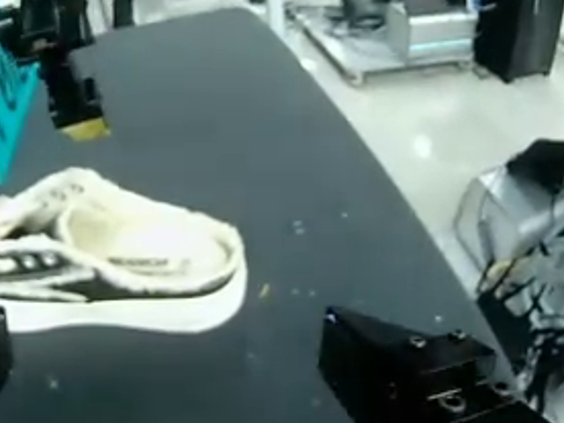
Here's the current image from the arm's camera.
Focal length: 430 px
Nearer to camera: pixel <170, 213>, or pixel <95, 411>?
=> Pixel <95, 411>.
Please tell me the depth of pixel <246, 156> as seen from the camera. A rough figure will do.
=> 44 cm.
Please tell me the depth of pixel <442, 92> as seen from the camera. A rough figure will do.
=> 190 cm.
